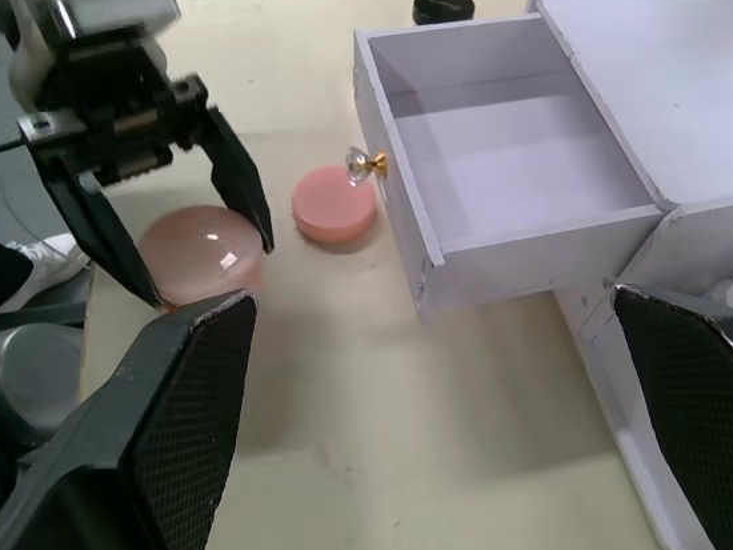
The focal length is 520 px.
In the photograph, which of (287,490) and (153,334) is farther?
(287,490)

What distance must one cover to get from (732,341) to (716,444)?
15 mm

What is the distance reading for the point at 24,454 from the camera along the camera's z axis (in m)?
0.395

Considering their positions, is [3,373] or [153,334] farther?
[3,373]

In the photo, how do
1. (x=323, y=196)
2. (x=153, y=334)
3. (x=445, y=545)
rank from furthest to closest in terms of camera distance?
(x=323, y=196) > (x=445, y=545) > (x=153, y=334)

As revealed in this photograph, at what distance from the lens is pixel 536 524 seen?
0.245 meters

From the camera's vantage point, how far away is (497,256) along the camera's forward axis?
191mm

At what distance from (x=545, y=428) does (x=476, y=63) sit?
7.81 inches

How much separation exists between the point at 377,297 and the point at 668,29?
0.690 ft

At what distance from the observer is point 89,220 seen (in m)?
0.215

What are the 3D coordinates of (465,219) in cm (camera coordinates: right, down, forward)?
(4.6, -2.6, 24.1)

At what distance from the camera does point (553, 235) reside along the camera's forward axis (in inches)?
7.37

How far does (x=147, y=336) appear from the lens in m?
0.074

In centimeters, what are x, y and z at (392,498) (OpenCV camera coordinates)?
(1.3, 10.7, 25.2)

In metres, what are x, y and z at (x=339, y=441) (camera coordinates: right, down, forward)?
(-0.013, 0.084, 0.267)

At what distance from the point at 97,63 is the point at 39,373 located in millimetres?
290

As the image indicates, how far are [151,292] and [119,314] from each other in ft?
0.355

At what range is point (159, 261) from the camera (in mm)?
234

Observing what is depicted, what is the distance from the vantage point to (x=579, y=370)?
0.286m

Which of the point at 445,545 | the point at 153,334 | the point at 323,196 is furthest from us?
the point at 323,196

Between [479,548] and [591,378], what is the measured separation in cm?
10.3

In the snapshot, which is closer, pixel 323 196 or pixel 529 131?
pixel 529 131

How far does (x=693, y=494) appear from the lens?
0.251 feet
